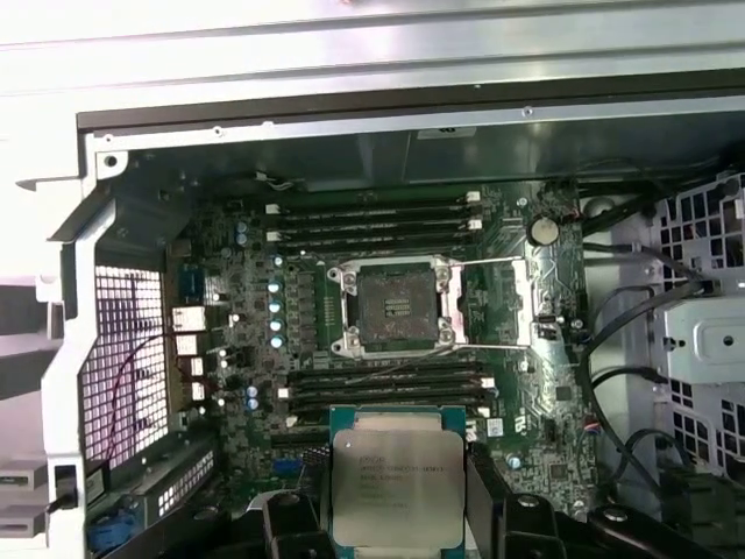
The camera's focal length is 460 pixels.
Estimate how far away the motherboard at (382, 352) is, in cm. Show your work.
Physical size ≈ 27.2 cm
Endpoints: (210, 357), (569, 348)
Size in pixels = √((569 - 210)² + (357 - 348)²) = 359 px
Distance = focal length × physical size / size in pixels = 460 × 27.2 / 359 = 34.9 cm
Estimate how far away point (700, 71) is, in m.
0.199
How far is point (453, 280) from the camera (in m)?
0.342
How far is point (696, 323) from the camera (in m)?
0.265
